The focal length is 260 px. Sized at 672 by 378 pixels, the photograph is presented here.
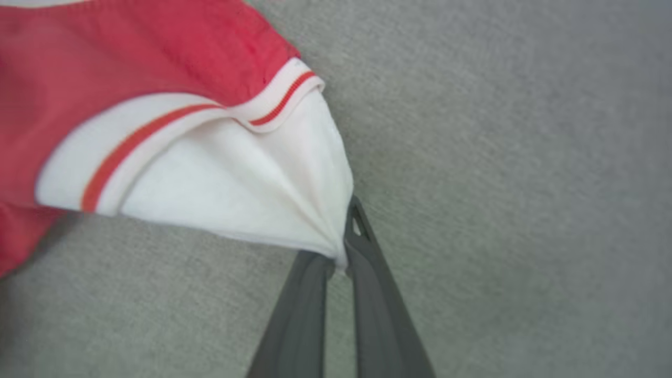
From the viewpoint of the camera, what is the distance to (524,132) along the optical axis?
0.414ft

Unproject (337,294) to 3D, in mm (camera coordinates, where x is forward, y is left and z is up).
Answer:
(119, -1, -50)

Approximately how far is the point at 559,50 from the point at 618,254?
117mm

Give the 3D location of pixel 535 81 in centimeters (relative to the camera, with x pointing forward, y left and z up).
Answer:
(12.8, -10.3, 5.4)

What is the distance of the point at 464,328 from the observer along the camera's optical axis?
0.409ft

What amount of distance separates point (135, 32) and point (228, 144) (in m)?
0.068

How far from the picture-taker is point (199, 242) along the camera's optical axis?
114mm

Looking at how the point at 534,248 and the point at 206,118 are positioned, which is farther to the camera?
the point at 534,248

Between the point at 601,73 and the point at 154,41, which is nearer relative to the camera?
the point at 154,41

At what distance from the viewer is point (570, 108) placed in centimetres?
13.0

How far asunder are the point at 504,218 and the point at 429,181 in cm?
4.4

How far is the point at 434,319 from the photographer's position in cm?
12.3

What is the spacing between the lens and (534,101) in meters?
0.127

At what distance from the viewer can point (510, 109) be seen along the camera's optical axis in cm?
12.6

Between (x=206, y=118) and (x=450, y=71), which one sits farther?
(x=450, y=71)

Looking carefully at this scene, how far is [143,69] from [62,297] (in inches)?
4.41

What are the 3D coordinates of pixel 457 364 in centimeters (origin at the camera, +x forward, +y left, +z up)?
(12.5, -6.2, -9.0)

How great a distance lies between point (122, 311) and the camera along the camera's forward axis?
113mm

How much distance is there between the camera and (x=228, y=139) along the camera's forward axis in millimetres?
100

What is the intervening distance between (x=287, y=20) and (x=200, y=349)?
0.157m

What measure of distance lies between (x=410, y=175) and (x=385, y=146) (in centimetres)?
1.8
